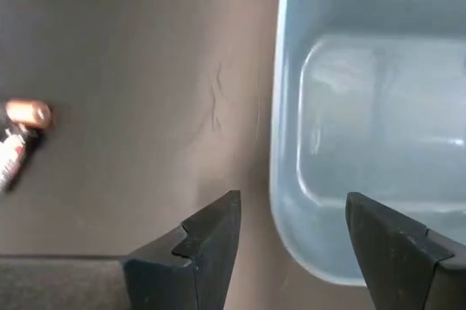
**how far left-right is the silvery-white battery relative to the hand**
Approximately 0.176 meters left.

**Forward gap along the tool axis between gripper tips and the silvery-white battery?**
0.069 meters or so.

